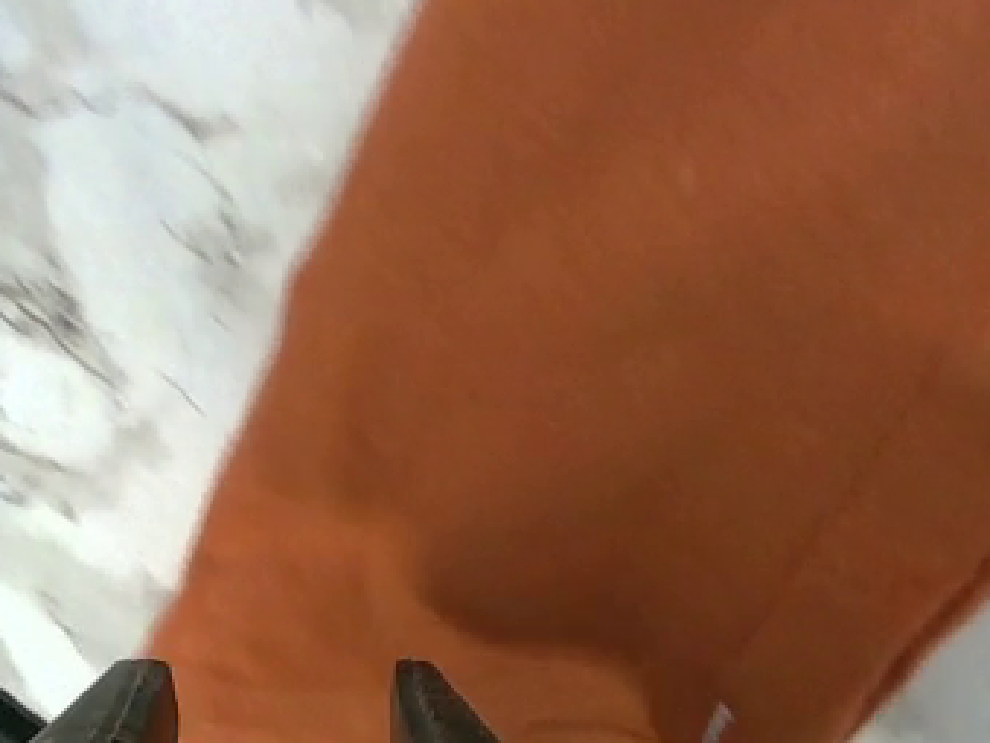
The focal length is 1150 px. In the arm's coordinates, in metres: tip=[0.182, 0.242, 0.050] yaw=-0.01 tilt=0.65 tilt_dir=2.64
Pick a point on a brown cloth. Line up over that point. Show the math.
Brown cloth: pixel (787, 219)
Going straight down, the gripper lands at: (394, 577)
Offset right in the picture ≈ 0.045 m
Offset up in the picture ≈ 0.062 m
Picture right, in the arm's axes = (cos(yaw), sin(yaw)) = (cos(-0.01), sin(-0.01)) = (1.000, -0.010)
Picture up, in the arm's axes = (-sin(yaw), cos(yaw)) = (0.010, 1.000)
Move = offset right × picture right + offset up × picture up = 0.045 × (1.000, -0.010) + 0.062 × (0.010, 1.000) = (0.046, 0.062) m
New position = tip + move = (0.182, 0.242) + (0.046, 0.062) = (0.228, 0.304) m
Length of the move = √(0.046² + 0.062²) = 0.077 m
Already lined up (within 0.02 m)? 0.077 ≥ 0.02, so no
